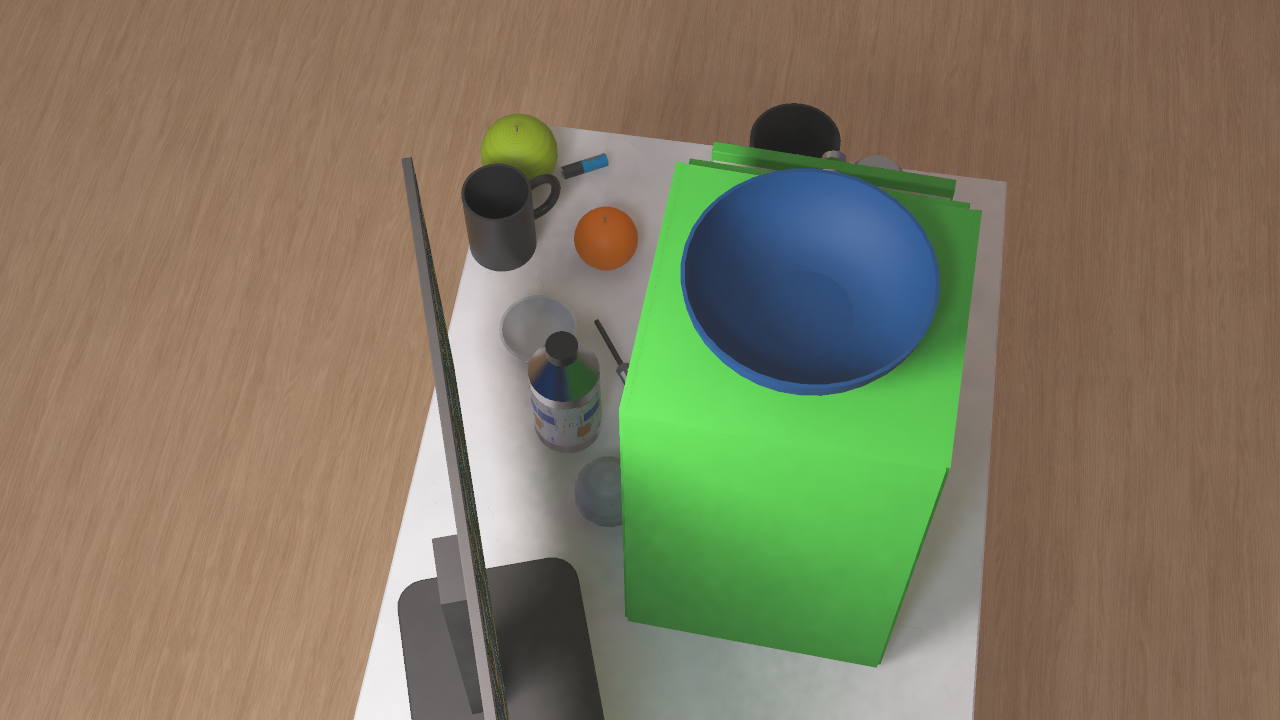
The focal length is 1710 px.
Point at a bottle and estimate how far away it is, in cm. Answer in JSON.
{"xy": [565, 393], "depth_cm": 157.7}
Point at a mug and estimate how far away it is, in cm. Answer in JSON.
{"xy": [499, 201], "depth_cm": 178.3}
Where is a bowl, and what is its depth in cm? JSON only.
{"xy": [534, 324], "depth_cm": 174.1}
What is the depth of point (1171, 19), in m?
2.799
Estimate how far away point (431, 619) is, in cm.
158.0
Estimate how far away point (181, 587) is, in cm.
232.1
